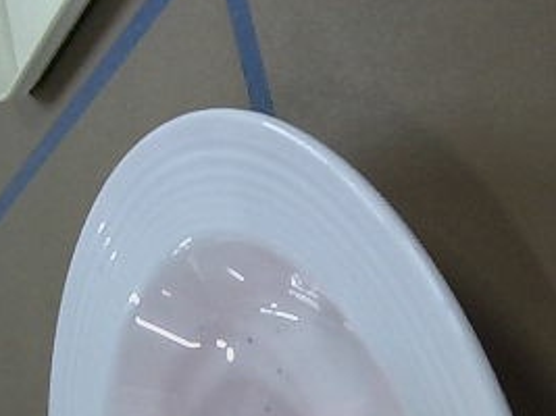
point column 134, row 177 minus point column 319, row 196 depth: 2.8 inches
range to point column 1, row 75: 17.2 inches
shallower of point column 515, row 179 and point column 355, row 369: point column 515, row 179
point column 111, row 352 observed depth: 11.4 inches
range to point column 175, row 331: 10.7 inches
